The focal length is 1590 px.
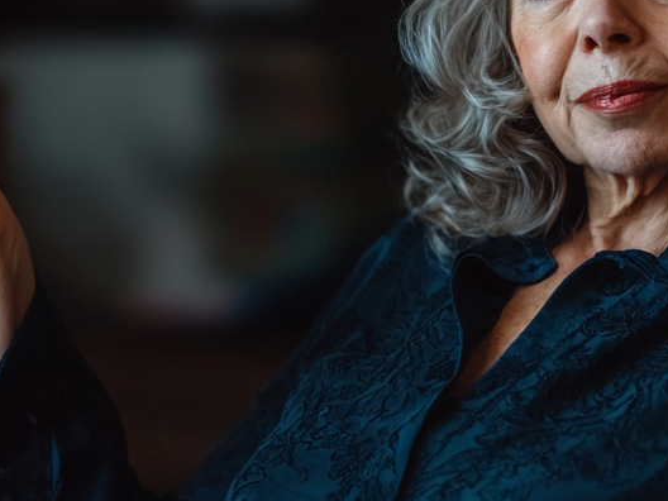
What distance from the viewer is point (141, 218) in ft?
15.1

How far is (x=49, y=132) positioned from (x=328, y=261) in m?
0.85

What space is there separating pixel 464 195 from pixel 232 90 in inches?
124

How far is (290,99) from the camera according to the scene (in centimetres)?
445

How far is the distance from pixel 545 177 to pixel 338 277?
3219 millimetres

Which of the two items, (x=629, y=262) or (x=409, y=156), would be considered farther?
(x=409, y=156)

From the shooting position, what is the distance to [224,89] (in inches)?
177

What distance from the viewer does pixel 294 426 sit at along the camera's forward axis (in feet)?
4.18

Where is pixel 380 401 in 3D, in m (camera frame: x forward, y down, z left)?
(1.22, 0.12, -0.04)

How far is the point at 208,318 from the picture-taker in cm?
459

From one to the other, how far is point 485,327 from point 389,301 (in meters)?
0.13

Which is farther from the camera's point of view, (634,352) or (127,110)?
(127,110)

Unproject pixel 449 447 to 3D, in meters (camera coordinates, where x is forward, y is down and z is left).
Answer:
(1.13, 0.14, -0.08)

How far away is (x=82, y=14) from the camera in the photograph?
4.36 metres

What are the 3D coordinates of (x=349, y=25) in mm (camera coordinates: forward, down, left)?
(4371, -613, -45)

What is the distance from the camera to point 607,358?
1.11 m

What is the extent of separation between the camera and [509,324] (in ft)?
4.16

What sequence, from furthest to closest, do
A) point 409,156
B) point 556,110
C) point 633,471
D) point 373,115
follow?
point 373,115
point 409,156
point 556,110
point 633,471

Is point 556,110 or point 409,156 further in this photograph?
point 409,156

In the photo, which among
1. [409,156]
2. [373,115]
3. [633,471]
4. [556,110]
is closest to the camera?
[633,471]

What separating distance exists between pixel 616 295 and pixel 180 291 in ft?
11.4

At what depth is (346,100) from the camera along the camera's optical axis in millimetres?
4408

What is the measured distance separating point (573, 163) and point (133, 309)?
10.9ft
